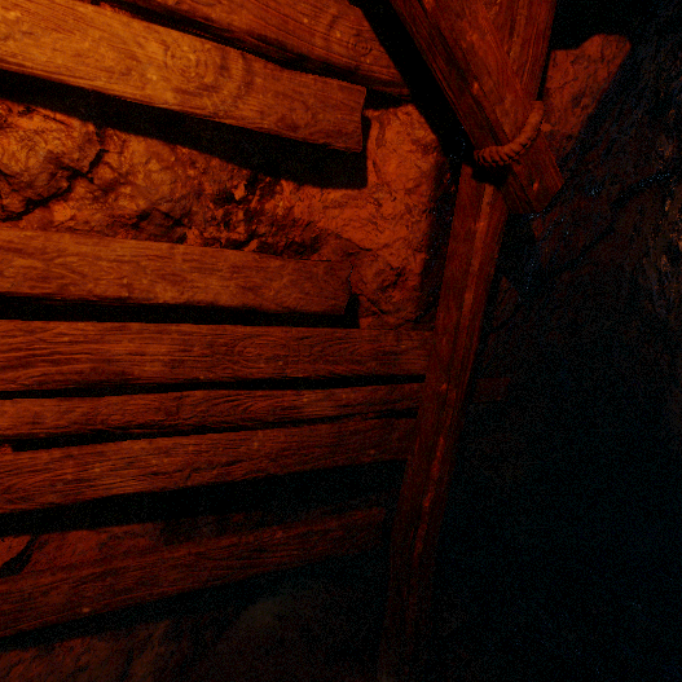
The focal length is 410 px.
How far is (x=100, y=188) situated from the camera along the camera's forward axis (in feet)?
5.11

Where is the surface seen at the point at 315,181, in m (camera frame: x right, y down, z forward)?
(-0.13, -0.77, 2.00)

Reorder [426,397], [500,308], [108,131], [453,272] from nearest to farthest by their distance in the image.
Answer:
[108,131] → [453,272] → [426,397] → [500,308]

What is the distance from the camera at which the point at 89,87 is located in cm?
130

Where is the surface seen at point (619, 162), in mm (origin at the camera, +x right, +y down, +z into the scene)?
(1930, -1243, 2947)

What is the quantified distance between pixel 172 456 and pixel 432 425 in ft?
3.95

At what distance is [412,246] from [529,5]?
105 cm

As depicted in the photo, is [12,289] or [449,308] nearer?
[12,289]

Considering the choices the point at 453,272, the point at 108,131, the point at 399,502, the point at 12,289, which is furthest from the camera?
the point at 399,502

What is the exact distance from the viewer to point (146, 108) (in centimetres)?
152

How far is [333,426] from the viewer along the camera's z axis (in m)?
2.06

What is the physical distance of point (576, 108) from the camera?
2.27 metres

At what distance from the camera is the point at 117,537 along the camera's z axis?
2076 millimetres

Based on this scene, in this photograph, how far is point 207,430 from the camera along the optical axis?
7.41 ft

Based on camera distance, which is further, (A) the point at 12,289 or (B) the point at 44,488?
(B) the point at 44,488

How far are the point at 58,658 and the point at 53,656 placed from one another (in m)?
0.03

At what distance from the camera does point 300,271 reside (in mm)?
1761

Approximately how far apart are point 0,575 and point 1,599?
27cm

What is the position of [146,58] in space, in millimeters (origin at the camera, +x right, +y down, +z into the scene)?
(-647, -937, 1338)

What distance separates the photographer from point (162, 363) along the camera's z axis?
161 cm

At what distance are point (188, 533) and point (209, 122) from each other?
2112 millimetres

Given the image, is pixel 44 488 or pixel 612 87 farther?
pixel 612 87

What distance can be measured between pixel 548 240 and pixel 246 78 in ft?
7.33
